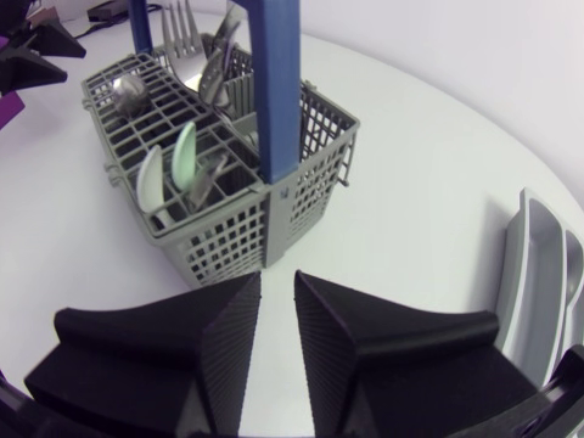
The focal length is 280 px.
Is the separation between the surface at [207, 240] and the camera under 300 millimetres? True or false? True
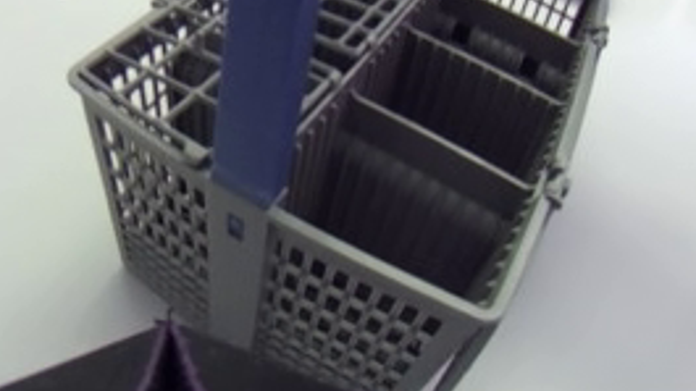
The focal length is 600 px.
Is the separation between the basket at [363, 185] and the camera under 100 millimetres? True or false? False
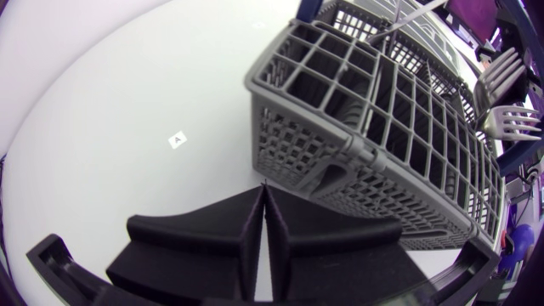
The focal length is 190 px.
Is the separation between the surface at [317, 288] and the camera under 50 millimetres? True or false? True
